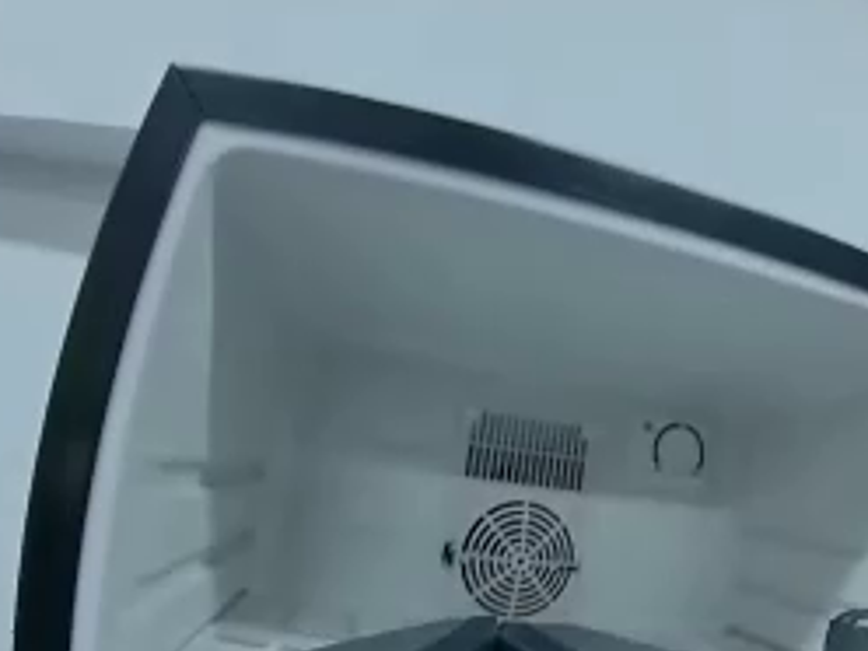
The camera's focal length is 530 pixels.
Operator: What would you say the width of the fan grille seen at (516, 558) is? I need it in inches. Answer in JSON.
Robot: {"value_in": 3.2}
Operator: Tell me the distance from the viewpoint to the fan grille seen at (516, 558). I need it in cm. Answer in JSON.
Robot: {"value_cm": 34.9}
